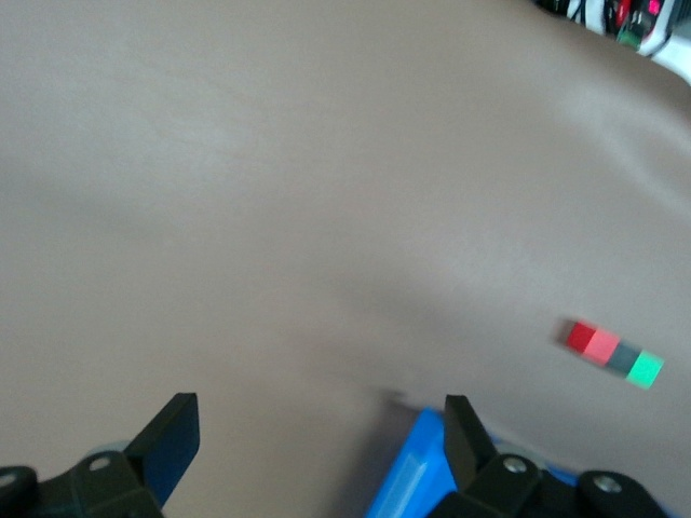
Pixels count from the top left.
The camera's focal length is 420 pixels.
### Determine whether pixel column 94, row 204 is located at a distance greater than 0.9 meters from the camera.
no

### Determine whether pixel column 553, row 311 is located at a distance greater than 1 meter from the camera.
no

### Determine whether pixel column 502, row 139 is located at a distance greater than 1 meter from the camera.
no

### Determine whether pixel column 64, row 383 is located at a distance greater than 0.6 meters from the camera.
no

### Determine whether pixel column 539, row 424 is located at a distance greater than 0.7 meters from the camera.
no

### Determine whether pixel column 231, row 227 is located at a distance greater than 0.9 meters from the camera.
no

